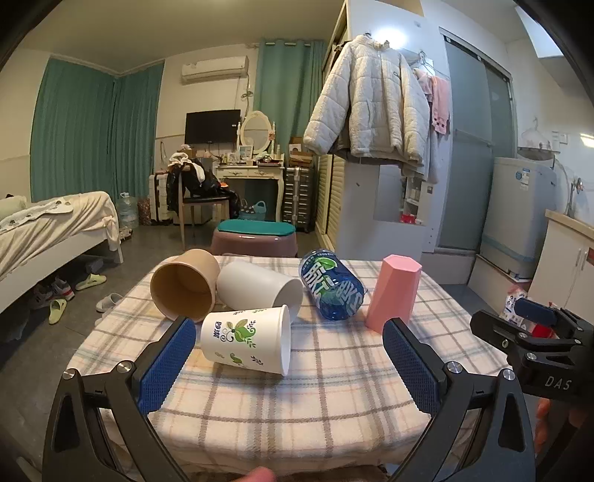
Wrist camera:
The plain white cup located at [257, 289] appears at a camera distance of two hundred sixty-one millimetres.
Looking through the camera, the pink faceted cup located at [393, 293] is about two hundred fifty-seven millimetres away.
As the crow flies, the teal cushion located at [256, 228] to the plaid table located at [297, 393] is seven hundred thirty-nine millimetres.
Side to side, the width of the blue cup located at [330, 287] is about sixty-three millimetres.
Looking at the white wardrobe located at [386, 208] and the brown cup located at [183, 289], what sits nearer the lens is the brown cup.
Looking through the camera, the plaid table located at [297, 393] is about one hundred ninety millimetres away.
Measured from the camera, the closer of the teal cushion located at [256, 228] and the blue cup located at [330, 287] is the blue cup.
